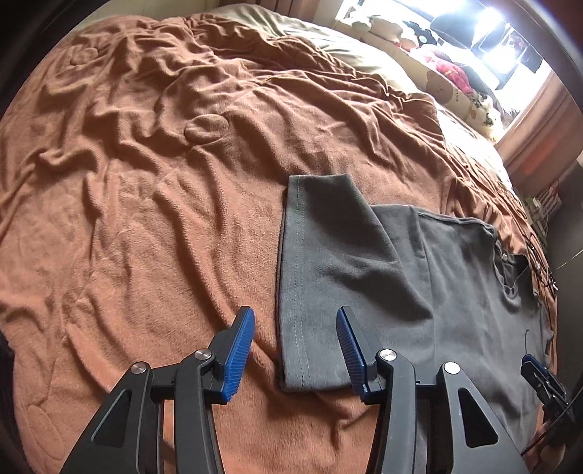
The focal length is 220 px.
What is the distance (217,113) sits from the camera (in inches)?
9.07

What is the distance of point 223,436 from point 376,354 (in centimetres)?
12.0

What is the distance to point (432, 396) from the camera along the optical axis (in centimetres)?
6.0

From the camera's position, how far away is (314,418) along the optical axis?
131 millimetres

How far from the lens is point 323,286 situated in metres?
0.18

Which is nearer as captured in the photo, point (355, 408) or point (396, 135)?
point (355, 408)

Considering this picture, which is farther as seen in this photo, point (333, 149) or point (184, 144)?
point (333, 149)

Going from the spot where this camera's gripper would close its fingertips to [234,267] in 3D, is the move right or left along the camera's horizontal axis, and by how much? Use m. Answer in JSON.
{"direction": "left", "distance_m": 0.045}

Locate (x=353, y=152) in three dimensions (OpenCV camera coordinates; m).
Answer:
(0.081, -0.134, 0.271)

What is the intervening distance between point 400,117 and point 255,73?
32.6 cm

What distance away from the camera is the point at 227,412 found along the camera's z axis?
11.9 centimetres

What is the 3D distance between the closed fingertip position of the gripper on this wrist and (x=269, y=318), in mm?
34

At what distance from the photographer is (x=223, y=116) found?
0.757 ft

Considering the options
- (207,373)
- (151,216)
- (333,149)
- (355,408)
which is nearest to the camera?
(207,373)

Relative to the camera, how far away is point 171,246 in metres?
0.16

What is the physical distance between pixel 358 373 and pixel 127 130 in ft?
1.06

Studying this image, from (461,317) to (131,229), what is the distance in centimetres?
36.6

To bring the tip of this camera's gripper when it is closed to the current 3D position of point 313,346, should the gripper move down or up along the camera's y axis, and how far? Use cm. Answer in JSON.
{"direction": "down", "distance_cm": 3.1}

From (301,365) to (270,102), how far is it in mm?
312

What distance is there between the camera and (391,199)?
0.871 ft

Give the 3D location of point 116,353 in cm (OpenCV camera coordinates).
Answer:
(-12.5, 7.1, 11.0)

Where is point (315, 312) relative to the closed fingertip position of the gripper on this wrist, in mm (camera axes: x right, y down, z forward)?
(17, 10, 36)

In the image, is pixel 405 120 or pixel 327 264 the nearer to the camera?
pixel 327 264

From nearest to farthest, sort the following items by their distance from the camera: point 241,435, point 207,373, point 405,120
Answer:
point 207,373, point 241,435, point 405,120

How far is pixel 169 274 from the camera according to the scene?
0.504 feet

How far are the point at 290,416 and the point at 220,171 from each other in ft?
0.74

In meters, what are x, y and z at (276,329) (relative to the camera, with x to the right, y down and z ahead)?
(-0.012, 0.055, 0.155)
